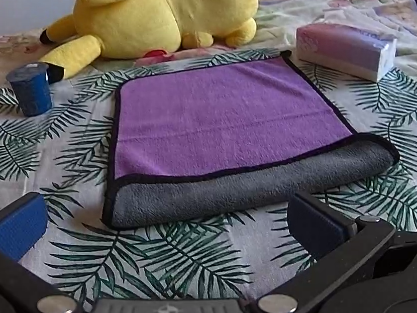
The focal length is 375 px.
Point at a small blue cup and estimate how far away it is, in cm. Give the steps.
Pixel: (30, 91)
Edge pixels: (24, 65), (43, 113)
Apparent span = √((43 - 24)² + (113 - 65)²) = 52 px
True span ≈ 7.9 cm
Depth = focal length × true span / apparent span = 375 × 7.9 / 52 = 57.0 cm
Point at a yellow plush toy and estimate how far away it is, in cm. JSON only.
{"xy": [166, 1], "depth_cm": 72.2}
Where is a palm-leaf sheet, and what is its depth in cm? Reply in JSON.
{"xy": [46, 132], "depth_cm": 50.0}
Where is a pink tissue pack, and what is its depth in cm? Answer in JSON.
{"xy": [347, 50], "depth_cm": 52.9}
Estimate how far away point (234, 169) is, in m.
0.369
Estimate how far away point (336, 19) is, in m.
0.845
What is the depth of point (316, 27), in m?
0.570
